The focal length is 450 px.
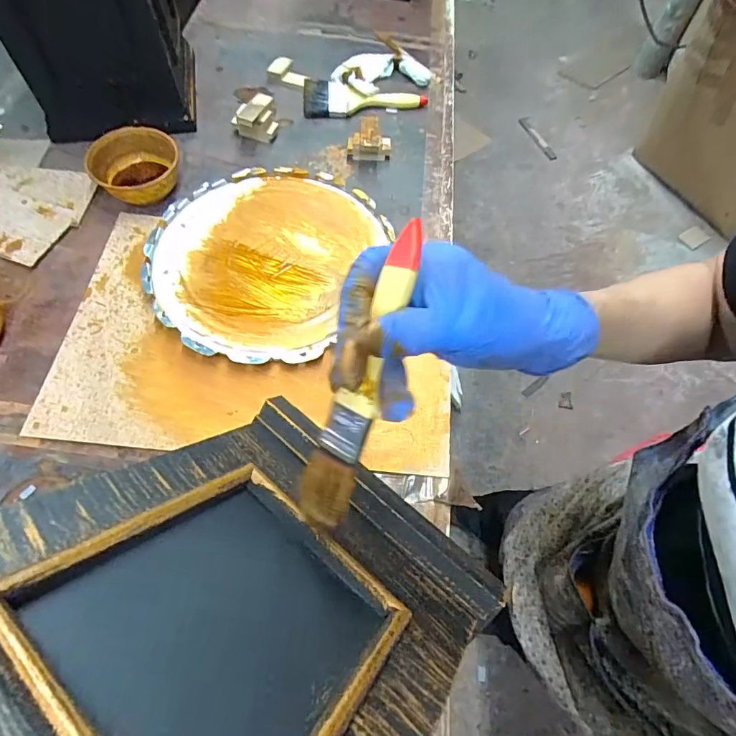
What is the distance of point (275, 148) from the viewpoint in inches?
26.57

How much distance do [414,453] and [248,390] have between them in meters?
0.194

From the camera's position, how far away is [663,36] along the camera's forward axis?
1570 mm

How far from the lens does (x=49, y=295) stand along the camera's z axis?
1.782 ft

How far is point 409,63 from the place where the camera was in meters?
0.775

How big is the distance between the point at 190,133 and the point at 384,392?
2.118 feet

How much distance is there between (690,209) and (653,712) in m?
1.521

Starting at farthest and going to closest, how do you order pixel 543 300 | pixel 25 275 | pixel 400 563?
pixel 25 275 > pixel 400 563 > pixel 543 300

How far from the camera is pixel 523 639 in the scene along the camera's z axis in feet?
1.976

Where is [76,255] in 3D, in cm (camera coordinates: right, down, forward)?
(-37.0, -14.4, 57.0)

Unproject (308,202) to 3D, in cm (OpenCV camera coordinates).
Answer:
(-8.2, -22.5, 61.1)

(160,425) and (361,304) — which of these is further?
(160,425)

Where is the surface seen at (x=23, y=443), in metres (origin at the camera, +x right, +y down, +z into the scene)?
(-0.353, 0.078, 0.460)

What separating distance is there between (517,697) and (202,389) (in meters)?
0.996

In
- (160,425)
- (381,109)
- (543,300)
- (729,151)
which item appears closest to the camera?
(543,300)

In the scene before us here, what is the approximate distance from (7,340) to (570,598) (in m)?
0.712

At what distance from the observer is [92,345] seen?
0.514 metres

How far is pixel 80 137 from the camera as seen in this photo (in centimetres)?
65.3

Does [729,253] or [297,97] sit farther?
[297,97]

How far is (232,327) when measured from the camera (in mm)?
518

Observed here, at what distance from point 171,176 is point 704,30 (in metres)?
1.312

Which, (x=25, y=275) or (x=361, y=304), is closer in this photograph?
(x=361, y=304)

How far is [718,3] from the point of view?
106.8 cm
